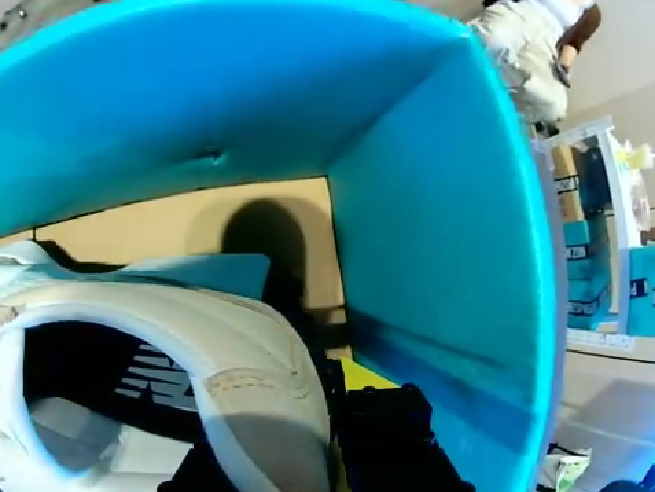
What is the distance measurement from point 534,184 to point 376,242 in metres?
0.084

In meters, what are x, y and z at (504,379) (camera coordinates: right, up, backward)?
(0.052, -0.039, -0.066)

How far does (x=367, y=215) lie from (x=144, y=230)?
0.423ft

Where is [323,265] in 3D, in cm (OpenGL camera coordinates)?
(-0.3, -1.2, -18.1)

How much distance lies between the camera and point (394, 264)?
123 millimetres

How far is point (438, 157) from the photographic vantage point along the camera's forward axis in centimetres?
8.4

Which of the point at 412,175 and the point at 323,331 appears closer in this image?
the point at 412,175

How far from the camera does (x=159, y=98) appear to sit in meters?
0.065

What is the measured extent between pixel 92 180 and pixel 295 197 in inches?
4.69

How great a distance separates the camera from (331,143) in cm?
13.2

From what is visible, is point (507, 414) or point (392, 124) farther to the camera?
point (392, 124)

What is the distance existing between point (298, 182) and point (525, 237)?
144 mm

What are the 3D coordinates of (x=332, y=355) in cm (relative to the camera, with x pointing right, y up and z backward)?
(0.4, -7.0, -17.7)

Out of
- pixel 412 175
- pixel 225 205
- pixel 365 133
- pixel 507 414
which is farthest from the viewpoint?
pixel 225 205

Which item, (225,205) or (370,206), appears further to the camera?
(225,205)

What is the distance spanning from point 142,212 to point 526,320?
0.624 feet

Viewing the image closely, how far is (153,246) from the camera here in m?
0.149

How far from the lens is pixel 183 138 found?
0.094 metres

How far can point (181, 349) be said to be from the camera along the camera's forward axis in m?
0.063

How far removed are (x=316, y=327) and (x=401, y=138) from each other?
0.406 ft

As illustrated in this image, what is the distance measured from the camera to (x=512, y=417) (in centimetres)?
6.2

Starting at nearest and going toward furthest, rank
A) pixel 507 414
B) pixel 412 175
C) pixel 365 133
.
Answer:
pixel 507 414 < pixel 412 175 < pixel 365 133

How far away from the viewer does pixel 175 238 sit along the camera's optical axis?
15.4 cm
